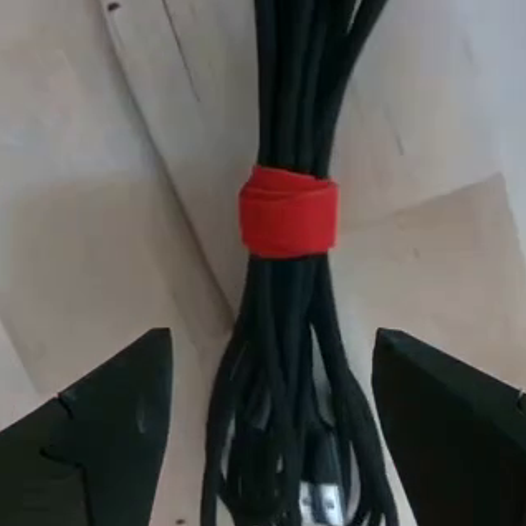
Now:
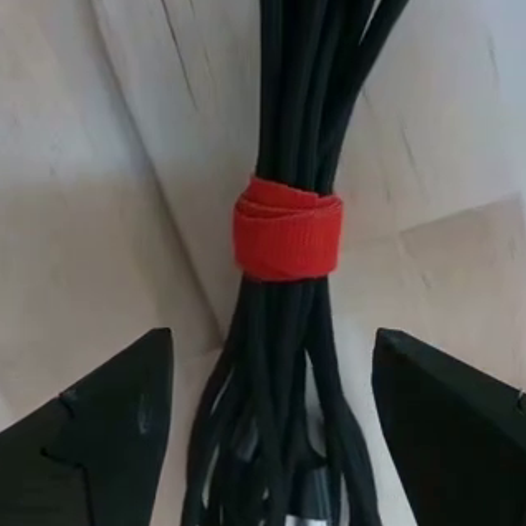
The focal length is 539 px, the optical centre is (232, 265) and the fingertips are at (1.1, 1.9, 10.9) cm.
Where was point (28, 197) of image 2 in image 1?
[53, 197]
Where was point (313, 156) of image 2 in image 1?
[309, 142]
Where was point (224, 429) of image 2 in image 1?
[238, 402]
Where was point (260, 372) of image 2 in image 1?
[270, 345]
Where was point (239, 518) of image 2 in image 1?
[255, 488]
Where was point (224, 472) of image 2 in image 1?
[240, 444]
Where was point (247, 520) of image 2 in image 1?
[263, 489]
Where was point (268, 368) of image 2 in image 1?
[277, 341]
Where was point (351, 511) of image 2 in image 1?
[359, 480]
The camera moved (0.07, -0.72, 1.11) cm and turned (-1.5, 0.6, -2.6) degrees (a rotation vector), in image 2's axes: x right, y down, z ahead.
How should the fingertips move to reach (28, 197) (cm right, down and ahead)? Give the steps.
In image 1: (53, 197)
Lens distortion: small
Without the rotation = (53, 197) rotated by (1.5, -0.6, 2.6) degrees = (50, 174)
Parallax in y = 174 - 197 = -23 px
Pixels from centre = 174 - 265 = -91 px
Depth = (focal length · move down - pixels from centre · move ahead) / parallax = (539 · (-0.72) - (-91) · 1.11) / (-23) = (-388.08 - (-101.01)) / (-23) = -287.07 / (-23) = 12.5 cm
Right of the camera = (x - centre x) · depth / focal length = (28 - 232) · 12.5 / 539 = -4.7 cm
Down from the camera = (y - centre y) · depth / focal length = (197 - 265) · 12.5 / 539 = -1.6 cm
From the fingertips = (right, down, depth) - fingertips = (-4.7, -1.6, 12.5) - (1.1, 1.9, 10.9) = (-5.8, -3.5, 1.6) cm
If I closed now, would that point be between the fingertips? no
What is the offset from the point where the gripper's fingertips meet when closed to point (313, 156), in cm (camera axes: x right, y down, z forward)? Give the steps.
In image 1: (309, 142)
Lens distortion: small
Without the rotation = (309, 142) rotated by (1.5, -0.6, 2.6) degrees = (310, 131)
Parallax in y = 131 - 156 = -25 px
Pixels from centre = 131 - 265 = -134 px
Depth = (focal length · move down - pixels from centre · move ahead) / parallax = (539 · (-0.72) - (-134) · 1.11) / (-25) = (-388.08 - (-148.74)) / (-25) = -239.34 / (-25) = 9.6 cm
Right of the camera = (x - centre x) · depth / focal length = (313 - 232) · 9.6 / 539 = 1.4 cm
Down from the camera = (y - centre y) · depth / focal length = (156 - 265) · 9.6 / 539 = -1.9 cm
From the fingertips = (right, down, depth) - fingertips = (1.4, -1.9, 9.6) - (1.1, 1.9, 10.9) = (0.3, -3.8, -1.3) cm
If I closed now, would that point be between the fingertips? no
